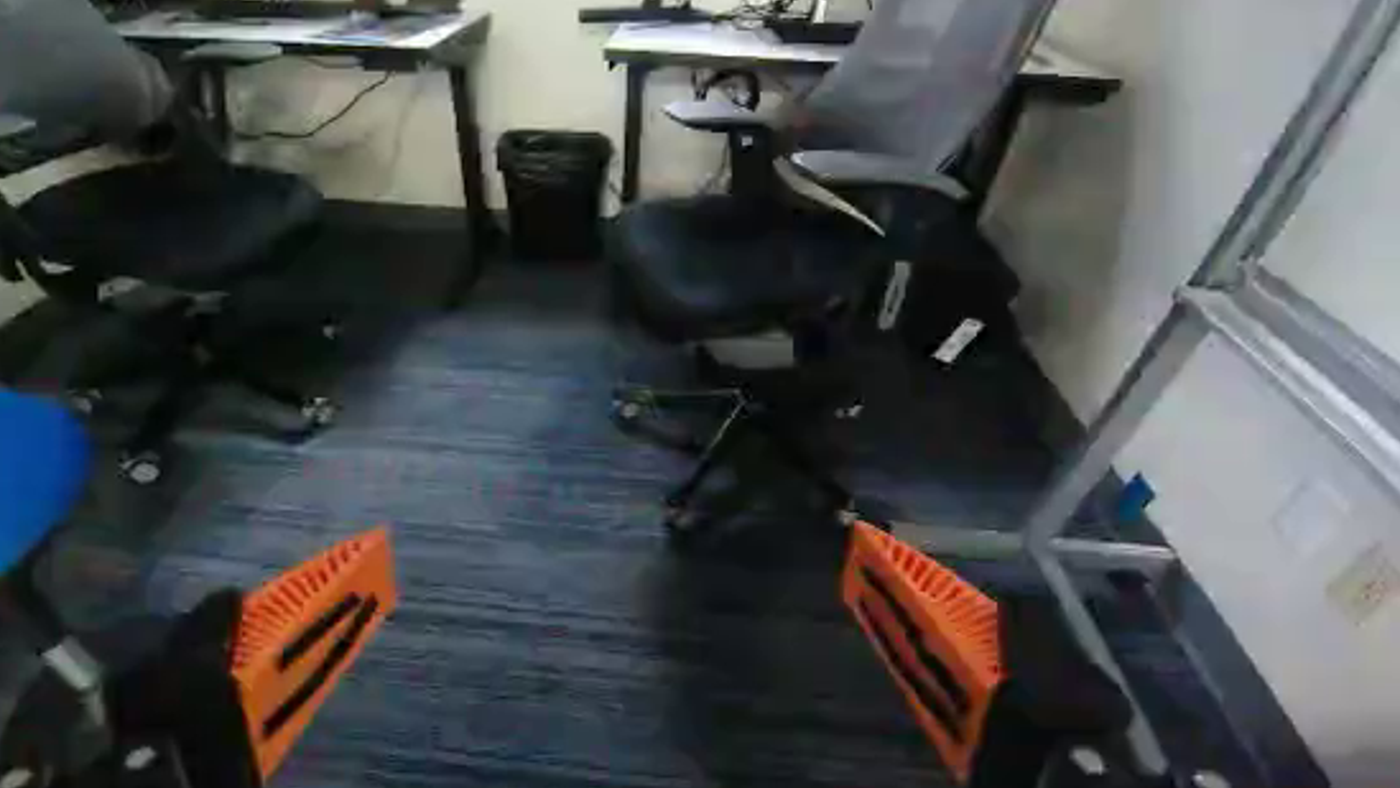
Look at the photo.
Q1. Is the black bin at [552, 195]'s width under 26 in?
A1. yep

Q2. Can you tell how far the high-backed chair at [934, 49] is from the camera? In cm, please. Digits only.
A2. 93.6

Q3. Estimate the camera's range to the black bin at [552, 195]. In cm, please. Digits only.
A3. 207.6

